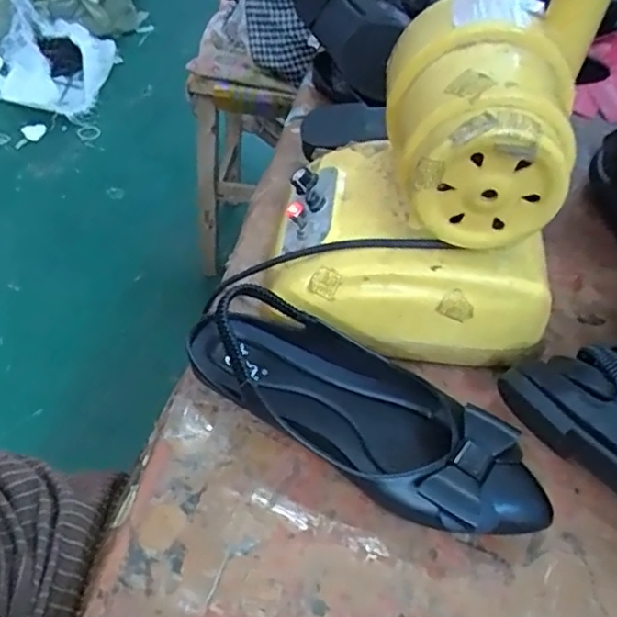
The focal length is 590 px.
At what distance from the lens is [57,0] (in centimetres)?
211.7

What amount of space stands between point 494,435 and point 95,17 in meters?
2.291

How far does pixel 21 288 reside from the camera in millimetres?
1408

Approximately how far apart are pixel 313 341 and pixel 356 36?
1.439 ft

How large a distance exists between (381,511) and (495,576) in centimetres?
7.6

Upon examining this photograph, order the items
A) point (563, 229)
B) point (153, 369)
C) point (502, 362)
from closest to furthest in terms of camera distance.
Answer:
1. point (502, 362)
2. point (563, 229)
3. point (153, 369)

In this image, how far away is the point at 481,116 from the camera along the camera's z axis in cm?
33.1

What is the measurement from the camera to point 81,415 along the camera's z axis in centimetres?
127.5

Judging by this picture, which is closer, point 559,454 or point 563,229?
point 559,454

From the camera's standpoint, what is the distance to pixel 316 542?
36.1 cm

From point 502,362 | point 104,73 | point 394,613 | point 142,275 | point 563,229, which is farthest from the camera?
point 104,73

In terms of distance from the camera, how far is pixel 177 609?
0.332m

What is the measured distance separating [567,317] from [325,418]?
23.5 cm

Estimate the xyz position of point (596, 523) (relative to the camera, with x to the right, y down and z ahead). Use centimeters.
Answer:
(18.6, 13.9, 38.4)

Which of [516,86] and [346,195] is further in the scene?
[346,195]

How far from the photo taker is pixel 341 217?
0.459m

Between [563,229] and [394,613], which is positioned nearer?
[394,613]

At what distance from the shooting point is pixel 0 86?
1.929 metres

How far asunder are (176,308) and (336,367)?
3.921 feet

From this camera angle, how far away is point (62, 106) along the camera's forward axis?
1883 millimetres

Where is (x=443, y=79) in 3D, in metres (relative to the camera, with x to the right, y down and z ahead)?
(0.083, -0.140, 0.363)

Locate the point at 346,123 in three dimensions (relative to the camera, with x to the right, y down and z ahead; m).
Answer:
(0.037, -0.179, 0.576)

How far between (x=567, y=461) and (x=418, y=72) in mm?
280
